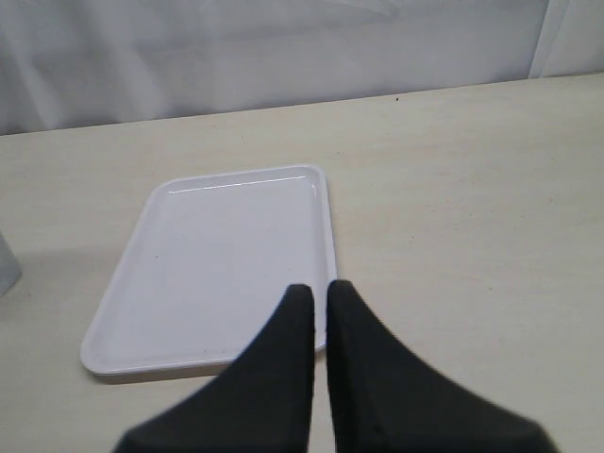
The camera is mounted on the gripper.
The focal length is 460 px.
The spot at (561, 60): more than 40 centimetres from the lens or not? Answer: yes
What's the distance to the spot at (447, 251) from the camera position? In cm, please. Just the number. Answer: 38.3
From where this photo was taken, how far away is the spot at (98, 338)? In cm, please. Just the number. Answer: 35.0
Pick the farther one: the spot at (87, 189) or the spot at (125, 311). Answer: spot at (87, 189)
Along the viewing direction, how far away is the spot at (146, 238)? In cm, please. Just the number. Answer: 45.3
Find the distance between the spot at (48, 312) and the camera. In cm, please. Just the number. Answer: 38.4
